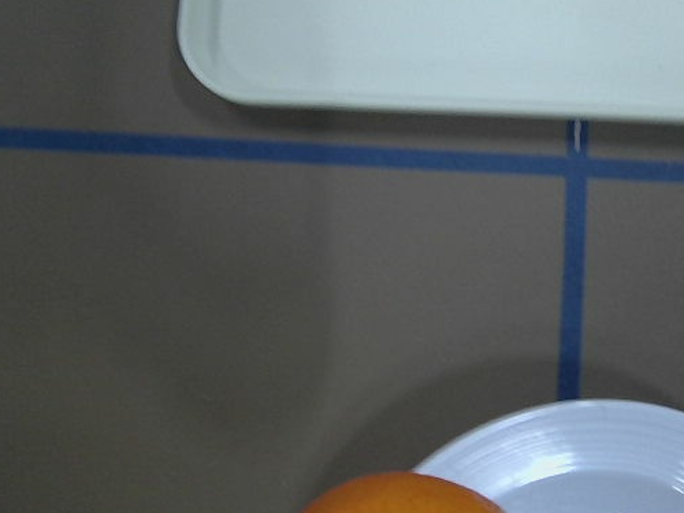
For pixel (x=152, y=127) and pixel (x=556, y=430), how much farther from the camera is the first? Use centimetres. Format: JSON Answer: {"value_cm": 6}
Say the depth of pixel (x=489, y=283). Use centimetres. Format: JSON Answer: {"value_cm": 29}
Pixel (x=40, y=208) is how far from pixel (x=556, y=430)? Use centimetres. Format: JSON Answer: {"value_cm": 24}
pixel (x=562, y=263) further than 20 centimetres from cam
Format: JSON Answer: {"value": true}
Pixel (x=40, y=208) is how far from the camera? Use centimetres. Format: JSON Answer: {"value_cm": 29}
In this picture, how far from the camera is pixel (x=112, y=417)? Use centimetres. Format: JSON Answer: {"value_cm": 28}
In this image, is pixel (x=147, y=15) over 10 centimetres away from the camera? Format: JSON Answer: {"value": true}
